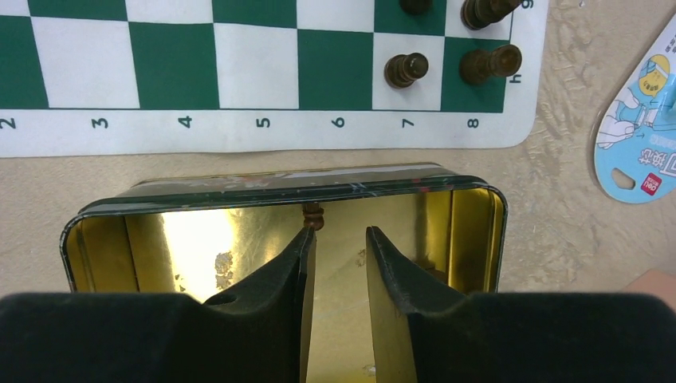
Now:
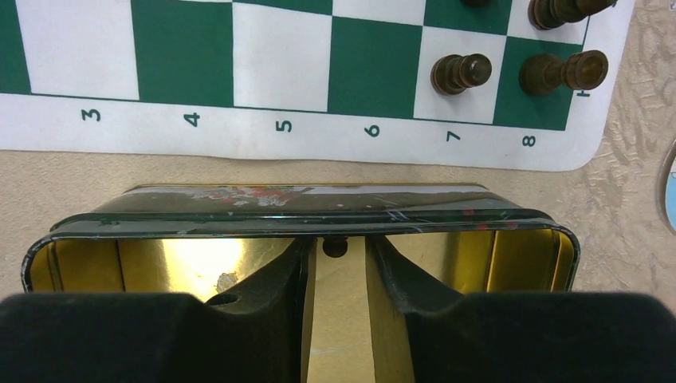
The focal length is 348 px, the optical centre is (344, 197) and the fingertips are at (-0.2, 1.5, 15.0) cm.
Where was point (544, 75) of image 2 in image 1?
[476, 67]
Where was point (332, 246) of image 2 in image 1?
[311, 219]
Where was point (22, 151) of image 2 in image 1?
[42, 157]
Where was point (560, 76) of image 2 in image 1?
[486, 67]
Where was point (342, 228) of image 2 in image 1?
[313, 197]
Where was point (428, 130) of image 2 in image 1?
[386, 119]
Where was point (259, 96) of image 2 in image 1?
[240, 98]
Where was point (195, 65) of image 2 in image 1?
[186, 76]
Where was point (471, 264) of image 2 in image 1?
[434, 230]
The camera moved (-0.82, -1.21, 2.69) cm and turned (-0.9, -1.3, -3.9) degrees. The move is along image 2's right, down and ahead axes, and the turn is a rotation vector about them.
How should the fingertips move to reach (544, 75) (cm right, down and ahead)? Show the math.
Match in image 1: (476, 67)
Lens distortion: small
Corrected for the turn = (476, 67) rotated by (0.9, 1.3, 3.9) degrees = (495, 69)
Disparity in x = 495 - 544 = -49 px
Pixels from centre = 495 - 344 = 151 px
Depth = (focal length · move right - pixels from centre · move ahead) / disparity = (348 · (-0.82) - 151 · 2.69) / (-49) = (-285.36 - 406.19) / (-49) = -691.55 / (-49) = 14.1 cm
Right of the camera = (x - centre x) · depth / focal length = (544 - 344) · 14.1 / 348 = 8.1 cm
Down from the camera = (y - centre y) · depth / focal length = (75 - 197) · 14.1 / 348 = -4.9 cm
Offset = (right, down, depth) - fingertips = (8.1, -4.9, 14.1) - (-0.2, 1.5, 15.0) = (8.3, -6.4, -0.9) cm
If I closed now, would that point be between the fingertips? no
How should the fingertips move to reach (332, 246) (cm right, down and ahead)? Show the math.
Match in image 1: (311, 219)
Lens distortion: small
Corrected for the turn = (311, 219) rotated by (0.9, 1.3, 3.9) degrees = (318, 211)
Disparity in y = 211 - 246 = -35 px
Pixels from centre = 211 - 197 = 14 px
Depth = (focal length · move down - pixels from centre · move ahead) / disparity = (348 · (-1.21) - 14 · 2.69) / (-35) = (-421.08 - 37.66) / (-35) = -458.74 / (-35) = 13.1 cm
Right of the camera = (x - centre x) · depth / focal length = (332 - 344) · 13.1 / 348 = -0.5 cm
Down from the camera = (y - centre y) · depth / focal length = (246 - 197) · 13.1 / 348 = 1.8 cm
Offset = (right, down, depth) - fingertips = (-0.5, 1.8, 13.1) - (-0.2, 1.5, 15.0) = (-0.3, 0.3, -1.9) cm
If I closed now, would that point be between the fingertips? maybe
